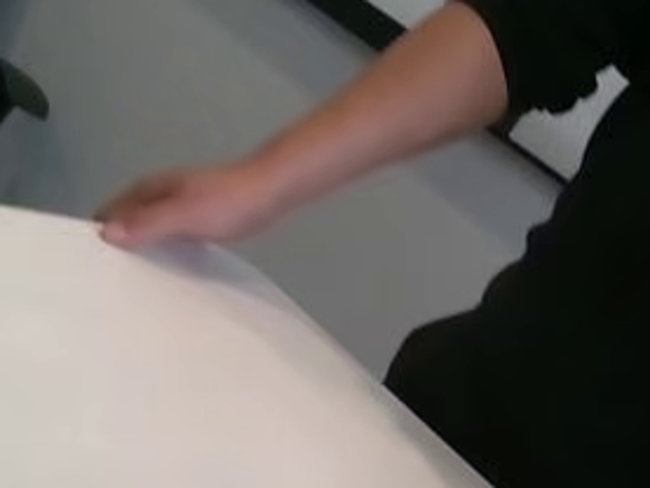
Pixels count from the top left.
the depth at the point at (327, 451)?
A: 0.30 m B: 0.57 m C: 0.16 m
B
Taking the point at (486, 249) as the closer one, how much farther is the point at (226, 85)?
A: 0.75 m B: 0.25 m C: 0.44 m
B
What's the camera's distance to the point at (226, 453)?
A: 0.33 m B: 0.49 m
B
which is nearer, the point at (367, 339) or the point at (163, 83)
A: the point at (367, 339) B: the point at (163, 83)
A
